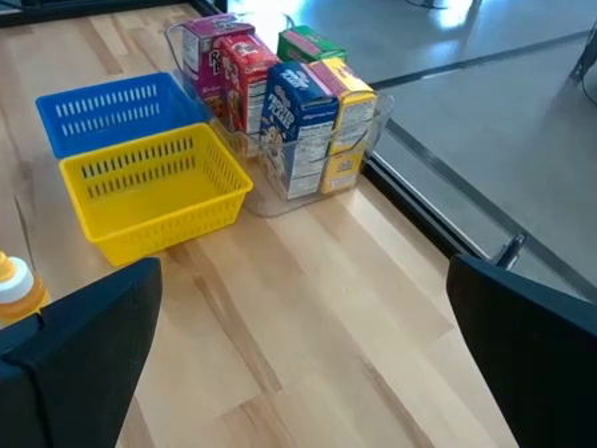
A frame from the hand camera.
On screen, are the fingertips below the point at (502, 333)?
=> No.
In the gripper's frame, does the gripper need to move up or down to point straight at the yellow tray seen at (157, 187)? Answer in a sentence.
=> In the gripper's own frame, the vertical direction toward the yellow tray seen at (157, 187) is down.
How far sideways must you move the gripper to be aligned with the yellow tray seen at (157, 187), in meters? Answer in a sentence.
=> Measured left/right from the fingertips, the yellow tray sits 0.136 m left.
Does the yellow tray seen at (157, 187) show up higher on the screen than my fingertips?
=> Yes.
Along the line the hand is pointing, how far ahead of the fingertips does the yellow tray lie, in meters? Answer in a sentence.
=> Along where the gripper points, the separation between its tips and the yellow tray is 0.350 m.
